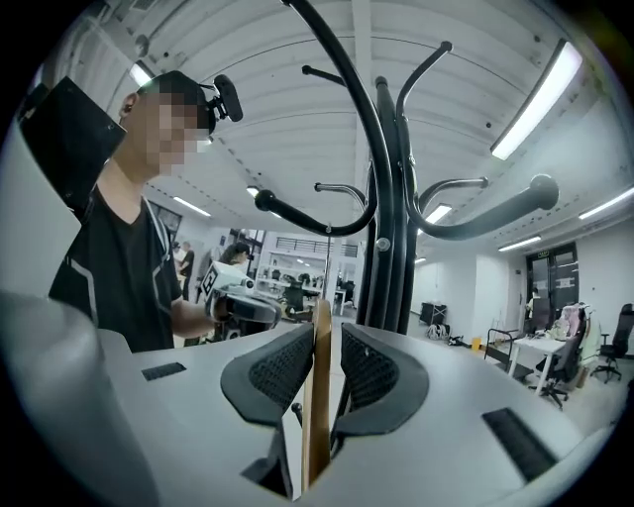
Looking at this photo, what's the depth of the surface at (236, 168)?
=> 214 centimetres.
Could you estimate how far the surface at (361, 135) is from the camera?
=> 122 centimetres.
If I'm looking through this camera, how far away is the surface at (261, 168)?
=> 226 centimetres.
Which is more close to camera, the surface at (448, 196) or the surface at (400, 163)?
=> The surface at (400, 163).
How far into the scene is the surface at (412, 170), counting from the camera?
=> 14 centimetres.
